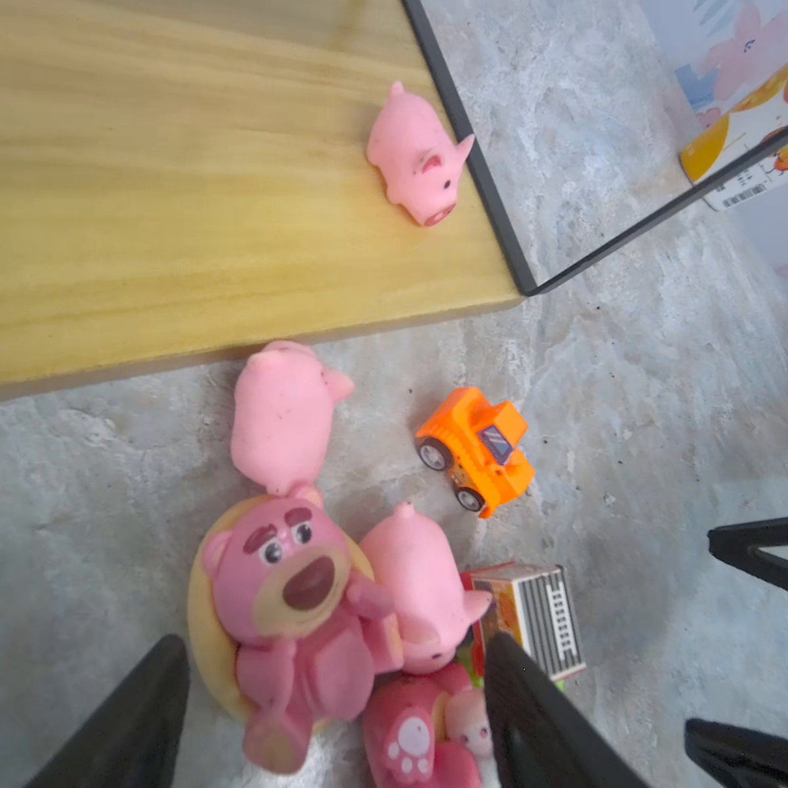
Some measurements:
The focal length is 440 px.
Is the target, the pink bear located at column 282, row 586, left or right of where the fingers are?

The pink bear located at column 282, row 586? left.

